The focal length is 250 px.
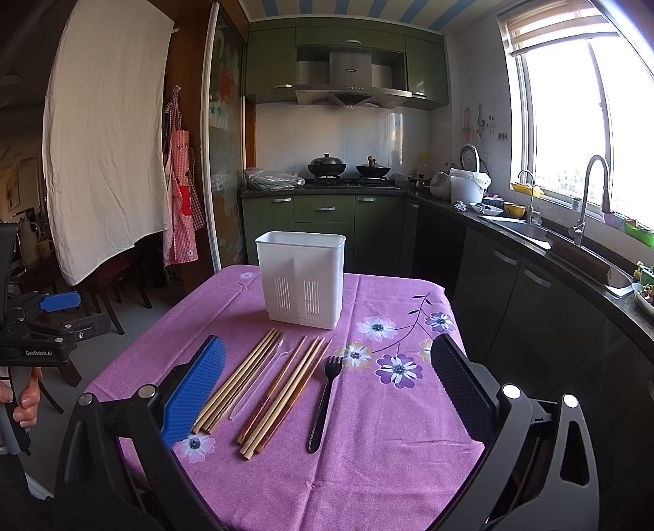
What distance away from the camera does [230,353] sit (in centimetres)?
37.9

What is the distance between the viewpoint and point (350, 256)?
207.8 cm

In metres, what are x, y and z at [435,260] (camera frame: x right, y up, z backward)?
(0.668, 0.055, -1.417)

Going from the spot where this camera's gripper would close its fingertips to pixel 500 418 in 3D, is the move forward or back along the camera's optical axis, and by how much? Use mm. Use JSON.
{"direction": "back", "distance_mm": 75}

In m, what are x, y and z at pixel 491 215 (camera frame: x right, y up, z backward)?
(0.855, 0.279, -1.072)

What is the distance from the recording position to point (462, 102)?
155.6 centimetres

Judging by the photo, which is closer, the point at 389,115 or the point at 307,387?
the point at 307,387

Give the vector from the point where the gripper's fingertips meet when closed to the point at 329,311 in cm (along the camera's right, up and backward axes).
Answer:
(0.6, -3.4, -29.4)

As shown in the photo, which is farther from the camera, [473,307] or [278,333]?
[473,307]

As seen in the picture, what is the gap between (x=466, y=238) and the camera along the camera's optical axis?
106.0cm

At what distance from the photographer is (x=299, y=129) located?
2097 mm

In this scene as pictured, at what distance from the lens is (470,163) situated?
144.0cm

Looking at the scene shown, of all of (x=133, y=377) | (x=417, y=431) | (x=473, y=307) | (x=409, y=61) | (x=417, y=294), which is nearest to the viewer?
(x=417, y=431)

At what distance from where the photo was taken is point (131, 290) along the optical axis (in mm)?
1961

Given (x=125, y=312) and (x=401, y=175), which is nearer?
(x=125, y=312)

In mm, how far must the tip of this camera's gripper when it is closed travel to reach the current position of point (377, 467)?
203

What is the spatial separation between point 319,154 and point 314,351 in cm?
217.3

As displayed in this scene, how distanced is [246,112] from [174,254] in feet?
4.64

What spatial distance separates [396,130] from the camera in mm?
2133

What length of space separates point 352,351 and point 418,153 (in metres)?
2.43

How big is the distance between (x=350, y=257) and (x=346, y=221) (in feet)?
1.00

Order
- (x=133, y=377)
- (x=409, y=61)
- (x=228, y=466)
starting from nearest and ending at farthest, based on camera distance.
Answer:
(x=228, y=466), (x=133, y=377), (x=409, y=61)

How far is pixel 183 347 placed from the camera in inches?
15.01

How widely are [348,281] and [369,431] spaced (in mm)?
402

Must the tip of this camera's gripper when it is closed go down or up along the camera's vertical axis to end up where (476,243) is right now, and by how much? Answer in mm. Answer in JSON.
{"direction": "up", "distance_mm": 153}

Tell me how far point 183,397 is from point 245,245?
2.12 meters

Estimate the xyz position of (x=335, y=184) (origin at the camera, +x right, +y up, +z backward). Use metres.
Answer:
(0.084, 0.689, -1.969)
